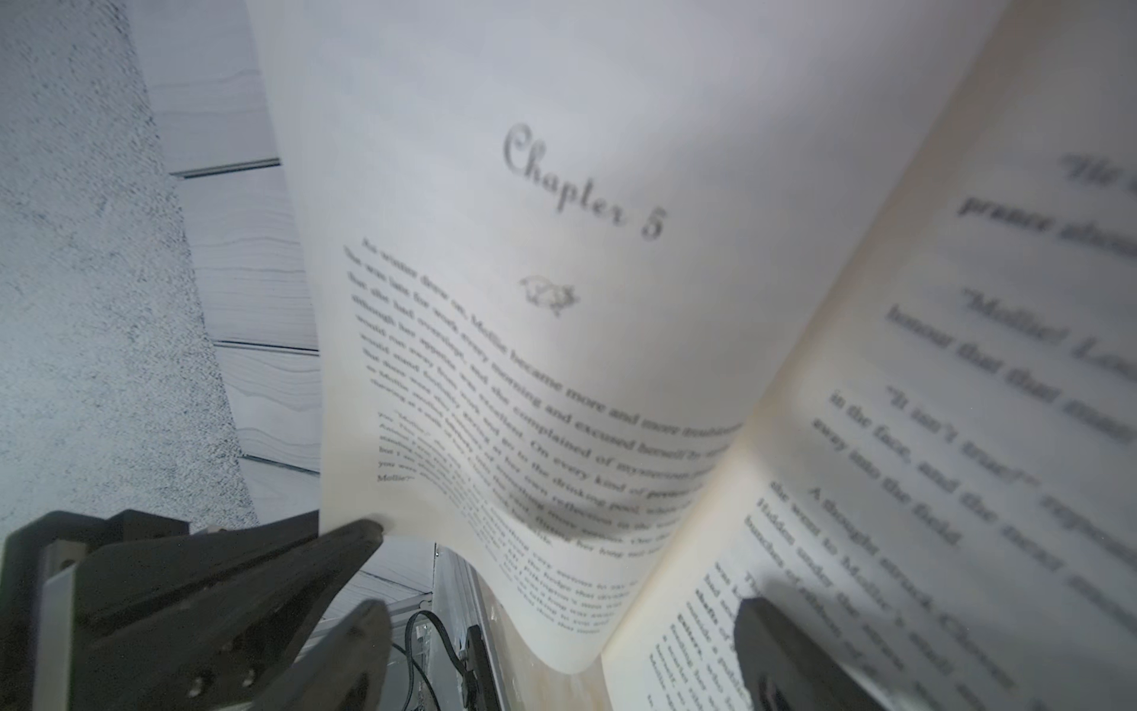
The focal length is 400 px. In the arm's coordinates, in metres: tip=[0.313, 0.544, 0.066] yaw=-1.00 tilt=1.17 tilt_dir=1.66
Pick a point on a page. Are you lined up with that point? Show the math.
Page: at (590, 188)
Spot straight below the gripper: (722, 565)
Gap right in the image ≈ 0.029 m (as if seen from straight overhead; perspective puts the point's pixel left of the landing spot)
Gap up in the image ≈ 0.078 m
Image right, in the arm's axes = (cos(yaw), sin(yaw)) = (cos(-1.00), sin(-1.00)) = (0.540, -0.841)
Image up, in the arm's axes = (-sin(yaw), cos(yaw)) = (0.841, 0.540)
Move = gap right * image right + gap up * image up = 0.029 * (0.540, -0.841) + 0.078 * (0.841, 0.540) = (0.081, 0.018) m
Target = tip + move = (0.313, 0.544) + (0.081, 0.018) = (0.394, 0.562) m
Length of the move = sqrt(0.081^2 + 0.018^2) = 0.083 m
Lined up (within 0.02 m)? 0.083 >= 0.02, so no
